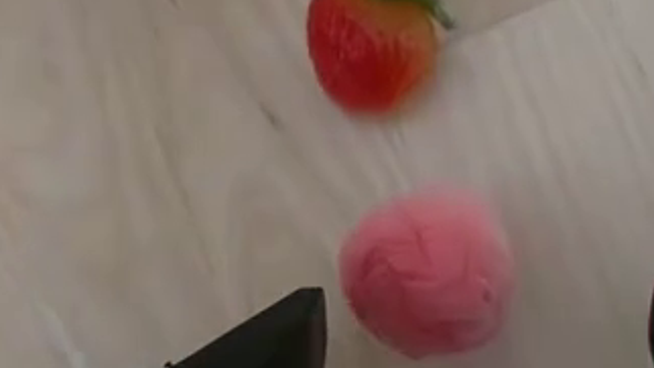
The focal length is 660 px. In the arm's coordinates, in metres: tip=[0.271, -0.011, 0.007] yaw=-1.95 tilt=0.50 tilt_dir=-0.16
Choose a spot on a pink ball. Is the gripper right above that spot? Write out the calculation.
Pink ball: at (425, 269)
Where the gripper would land: (486, 311)
Gap right in the image ≈ -0.009 m
Gap up in the image ≈ 0.006 m
Image right, in the arm's axes = (cos(yaw), sin(yaw)) = (cos(-1.95), sin(-1.95)) = (-0.370, -0.929)
Image up, in the arm's axes = (-sin(yaw), cos(yaw)) = (0.929, -0.370)
Move = gap right × image right + gap up × image up = -0.009 × (-0.370, -0.929) + 0.006 × (0.929, -0.370) = (0.009, 0.006) m
Target = tip + move = (0.271, -0.011) + (0.009, 0.006) = (0.280, -0.005) m
Distance to move = √(0.009² + 0.006²) = 0.011 m
Lined up (within 0.02 m)? 0.011 < 0.02, so yes
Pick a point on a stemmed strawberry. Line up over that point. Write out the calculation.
Stemmed strawberry: at (372, 39)
Where the gripper would land: (486, 311)
Gap right in the image ≈ -0.020 m
Gap up in the image ≈ 0.047 m
Image right, in the arm's axes = (cos(yaw), sin(yaw)) = (cos(-1.95), sin(-1.95)) = (-0.370, -0.929)
Image up, in the arm's axes = (-sin(yaw), cos(yaw)) = (0.929, -0.370)
Move = gap right × image right + gap up × image up = -0.020 × (-0.370, -0.929) + 0.047 × (0.929, -0.370) = (0.051, 0.001) m
Target = tip + move = (0.271, -0.011) + (0.051, 0.001) = (0.322, -0.010) m
Distance to move = √(0.051² + 0.001²) = 0.051 m
Already lined up (within 0.02 m)? 0.051 ≥ 0.02, so no
